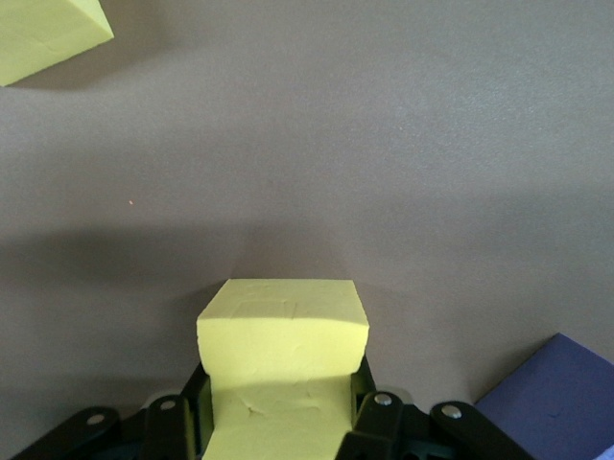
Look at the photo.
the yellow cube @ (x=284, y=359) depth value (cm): 13
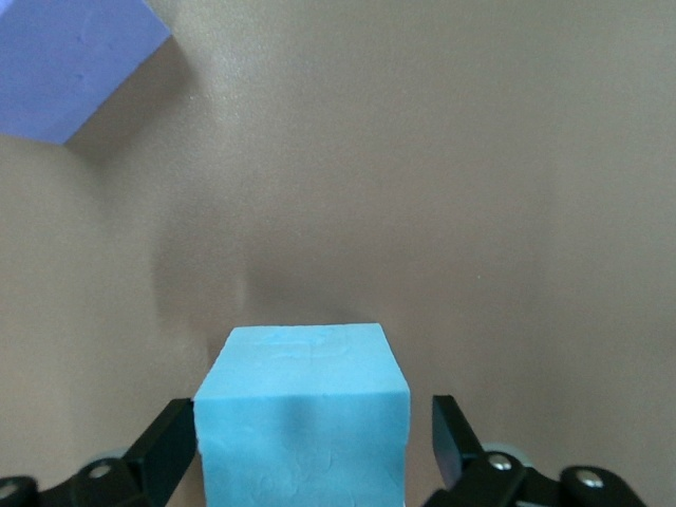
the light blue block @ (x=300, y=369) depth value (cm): 13
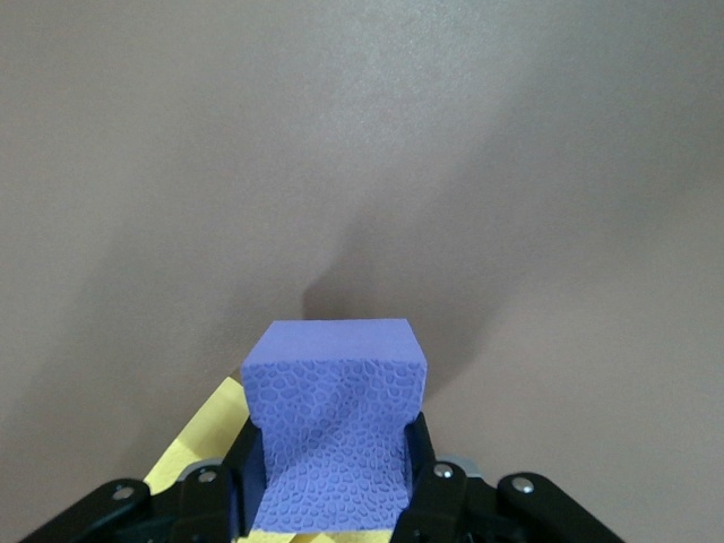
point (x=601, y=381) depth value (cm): 22
